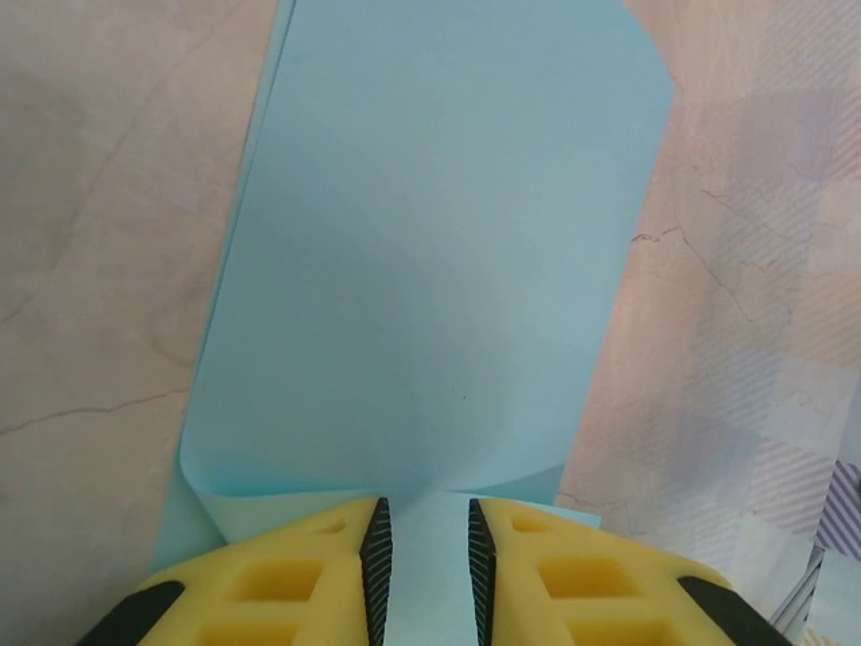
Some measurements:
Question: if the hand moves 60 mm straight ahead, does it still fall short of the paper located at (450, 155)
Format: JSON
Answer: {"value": false}

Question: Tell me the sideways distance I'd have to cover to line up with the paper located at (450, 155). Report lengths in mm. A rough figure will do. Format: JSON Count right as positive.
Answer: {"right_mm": 4}

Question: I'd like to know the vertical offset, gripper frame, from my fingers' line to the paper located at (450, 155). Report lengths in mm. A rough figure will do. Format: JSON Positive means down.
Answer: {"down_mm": -59}

